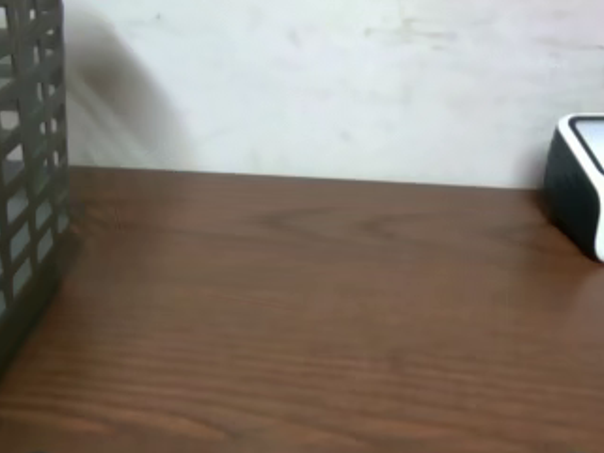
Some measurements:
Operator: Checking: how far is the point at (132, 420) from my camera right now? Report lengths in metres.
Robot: approx. 0.325 metres
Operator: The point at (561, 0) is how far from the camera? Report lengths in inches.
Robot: approx. 21.7 inches
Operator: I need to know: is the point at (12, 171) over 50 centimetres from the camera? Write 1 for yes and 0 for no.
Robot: 0
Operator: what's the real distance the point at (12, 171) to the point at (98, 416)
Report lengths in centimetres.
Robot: approx. 13.8 centimetres
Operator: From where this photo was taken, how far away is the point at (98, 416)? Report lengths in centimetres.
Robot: approx. 32.5 centimetres
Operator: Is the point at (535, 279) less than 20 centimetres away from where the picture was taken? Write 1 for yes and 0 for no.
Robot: 0
